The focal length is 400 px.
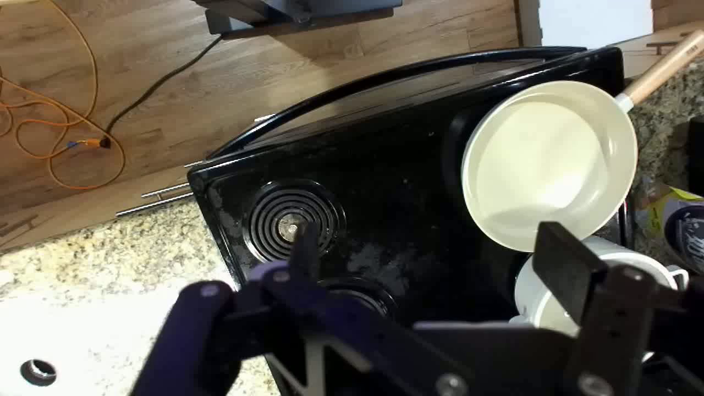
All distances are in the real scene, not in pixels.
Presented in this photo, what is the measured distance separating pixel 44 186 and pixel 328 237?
138.4cm

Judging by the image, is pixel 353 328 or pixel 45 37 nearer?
pixel 353 328

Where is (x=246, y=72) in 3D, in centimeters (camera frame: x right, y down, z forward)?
(-38.0, -44.7, 142.2)

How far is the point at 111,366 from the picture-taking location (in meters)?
0.833

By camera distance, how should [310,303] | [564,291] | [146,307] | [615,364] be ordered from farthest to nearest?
1. [146,307]
2. [564,291]
3. [310,303]
4. [615,364]

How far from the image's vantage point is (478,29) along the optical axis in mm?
1421

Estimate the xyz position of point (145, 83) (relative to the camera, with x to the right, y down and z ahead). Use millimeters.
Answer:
(-734, -404, 1417)

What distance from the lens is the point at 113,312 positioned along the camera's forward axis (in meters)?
0.797

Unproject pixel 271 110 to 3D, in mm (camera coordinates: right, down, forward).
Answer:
(-302, -322, 1465)

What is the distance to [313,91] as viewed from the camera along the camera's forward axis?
1.451 meters

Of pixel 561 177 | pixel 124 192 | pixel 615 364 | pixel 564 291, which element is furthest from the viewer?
pixel 124 192

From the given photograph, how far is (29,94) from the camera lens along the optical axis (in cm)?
140.4

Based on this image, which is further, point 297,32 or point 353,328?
point 297,32

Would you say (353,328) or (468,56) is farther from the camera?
(468,56)

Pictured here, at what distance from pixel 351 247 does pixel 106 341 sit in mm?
547

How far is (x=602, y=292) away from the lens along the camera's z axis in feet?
0.343

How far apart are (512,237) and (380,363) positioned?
0.663 meters

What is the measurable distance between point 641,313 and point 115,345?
950 millimetres

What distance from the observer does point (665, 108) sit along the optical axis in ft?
2.425

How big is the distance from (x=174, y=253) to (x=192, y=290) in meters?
0.727

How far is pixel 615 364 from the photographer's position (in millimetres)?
75

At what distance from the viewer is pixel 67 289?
30.68 inches

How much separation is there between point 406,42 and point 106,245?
44.13 inches
